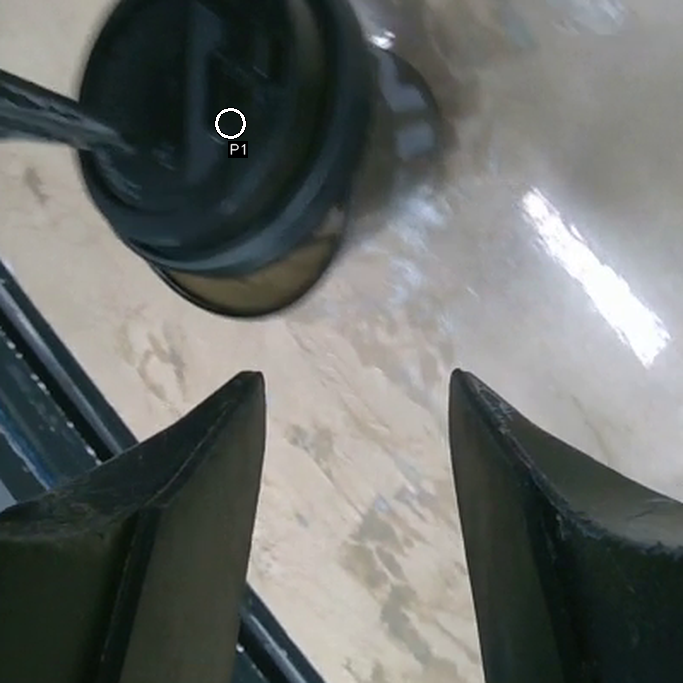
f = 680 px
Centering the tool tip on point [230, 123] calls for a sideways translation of 3.0 cm left.
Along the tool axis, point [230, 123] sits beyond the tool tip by 5.3 cm.
